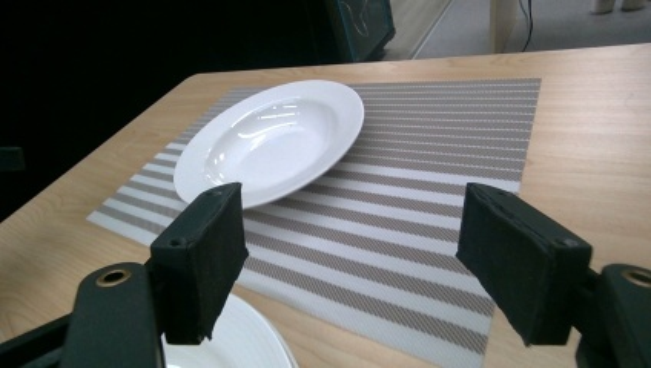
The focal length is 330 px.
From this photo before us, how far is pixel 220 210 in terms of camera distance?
8.2cm

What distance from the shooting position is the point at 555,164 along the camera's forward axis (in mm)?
255

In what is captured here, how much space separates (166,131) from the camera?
20.95 inches

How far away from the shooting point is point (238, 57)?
1.53m

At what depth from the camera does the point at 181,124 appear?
0.53 m

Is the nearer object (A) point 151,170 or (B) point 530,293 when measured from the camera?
(B) point 530,293

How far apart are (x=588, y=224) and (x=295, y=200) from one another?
22.5 cm

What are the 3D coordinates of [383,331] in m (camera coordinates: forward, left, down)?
(0.208, -0.036, 0.093)

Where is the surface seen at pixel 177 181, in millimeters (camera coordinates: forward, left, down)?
(338, 150, -2)

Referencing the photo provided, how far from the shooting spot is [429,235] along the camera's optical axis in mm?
246

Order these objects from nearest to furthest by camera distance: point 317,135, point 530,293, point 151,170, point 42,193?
point 530,293 < point 317,135 < point 151,170 < point 42,193

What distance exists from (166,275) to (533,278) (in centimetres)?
7.6

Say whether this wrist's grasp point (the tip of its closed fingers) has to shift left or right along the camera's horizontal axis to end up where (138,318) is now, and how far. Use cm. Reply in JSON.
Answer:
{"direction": "left", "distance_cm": 3.9}

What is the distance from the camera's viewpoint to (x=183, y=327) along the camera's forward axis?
71 mm

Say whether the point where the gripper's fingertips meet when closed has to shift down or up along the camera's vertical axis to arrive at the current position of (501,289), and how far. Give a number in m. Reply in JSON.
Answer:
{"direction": "down", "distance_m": 0.019}

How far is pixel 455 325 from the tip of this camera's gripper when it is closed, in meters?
0.13

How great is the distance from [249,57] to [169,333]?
5.296 ft

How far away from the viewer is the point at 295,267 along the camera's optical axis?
263mm

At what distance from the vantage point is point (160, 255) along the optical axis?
2.62 inches

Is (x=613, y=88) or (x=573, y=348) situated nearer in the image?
(x=573, y=348)

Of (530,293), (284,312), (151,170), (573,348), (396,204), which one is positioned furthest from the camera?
(151,170)

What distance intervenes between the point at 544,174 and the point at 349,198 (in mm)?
154

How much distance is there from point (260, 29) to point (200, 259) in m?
1.55

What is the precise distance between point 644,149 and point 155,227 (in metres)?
0.44

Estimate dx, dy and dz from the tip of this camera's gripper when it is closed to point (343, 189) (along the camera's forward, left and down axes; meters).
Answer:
(0.197, -0.008, -0.001)

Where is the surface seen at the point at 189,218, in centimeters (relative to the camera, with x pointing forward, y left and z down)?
(7.8, 3.2, 0.8)
